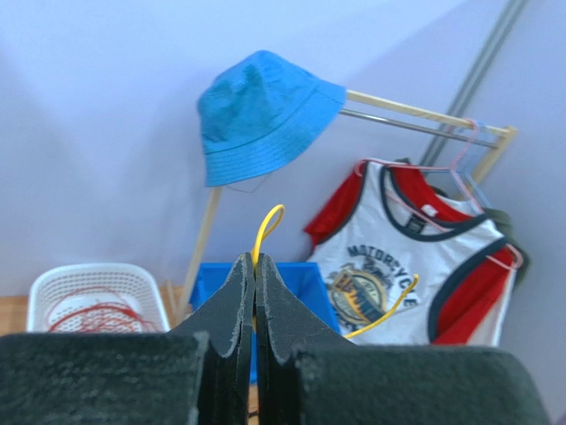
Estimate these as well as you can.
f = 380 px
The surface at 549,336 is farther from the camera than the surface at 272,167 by 23 centimeters.
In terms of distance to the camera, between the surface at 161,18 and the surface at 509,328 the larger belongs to the surface at 509,328.
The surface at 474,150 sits 85 centimeters from the camera.
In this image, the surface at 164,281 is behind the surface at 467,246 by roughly 16 centimeters.
